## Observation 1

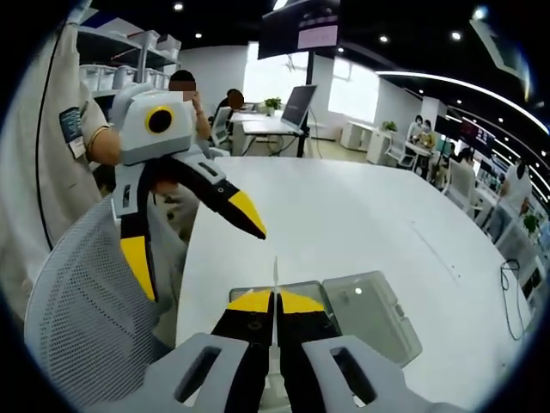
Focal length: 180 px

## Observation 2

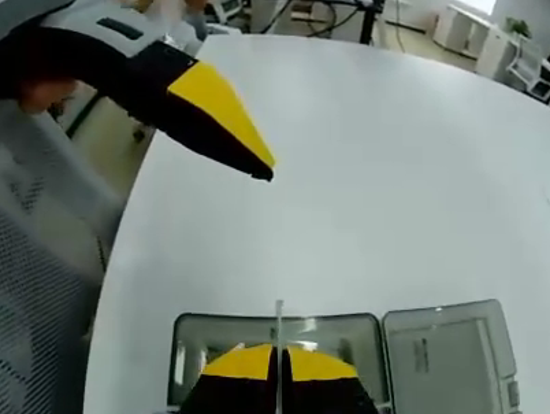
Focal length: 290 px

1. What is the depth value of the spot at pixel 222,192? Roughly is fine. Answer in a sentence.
The estimated depth of the spot at pixel 222,192 from the camera is 26 cm.
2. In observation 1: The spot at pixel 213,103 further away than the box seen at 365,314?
yes
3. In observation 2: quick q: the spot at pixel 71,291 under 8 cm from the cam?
no
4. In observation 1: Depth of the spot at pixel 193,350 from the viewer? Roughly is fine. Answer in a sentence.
The camera sees the spot at pixel 193,350 at a depth of 5 cm.
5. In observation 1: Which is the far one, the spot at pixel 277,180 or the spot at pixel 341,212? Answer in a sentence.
Depth comparison of the spot at pixel 277,180 and the spot at pixel 341,212: the farther is the spot at pixel 277,180.
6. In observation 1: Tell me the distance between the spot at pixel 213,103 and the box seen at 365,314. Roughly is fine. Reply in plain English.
Straight-line distance, the spot at pixel 213,103 to the box seen at 365,314: 478 cm.
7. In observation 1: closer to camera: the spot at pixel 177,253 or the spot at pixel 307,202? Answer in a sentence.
Of the spot at pixel 177,253 and the spot at pixel 307,202, the camera is closer to the spot at pixel 177,253.
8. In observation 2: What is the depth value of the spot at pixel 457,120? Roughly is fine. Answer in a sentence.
The estimated depth of the spot at pixel 457,120 from the camera is 40 cm.
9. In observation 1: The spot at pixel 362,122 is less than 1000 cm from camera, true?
yes
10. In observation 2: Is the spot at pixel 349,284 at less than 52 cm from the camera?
yes
